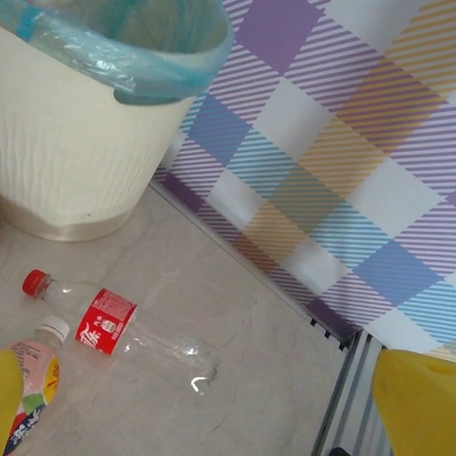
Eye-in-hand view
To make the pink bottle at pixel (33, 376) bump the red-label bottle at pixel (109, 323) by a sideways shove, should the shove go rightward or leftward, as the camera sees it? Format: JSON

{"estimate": "rightward"}

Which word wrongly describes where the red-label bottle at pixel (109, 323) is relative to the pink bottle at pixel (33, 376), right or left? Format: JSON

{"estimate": "left"}

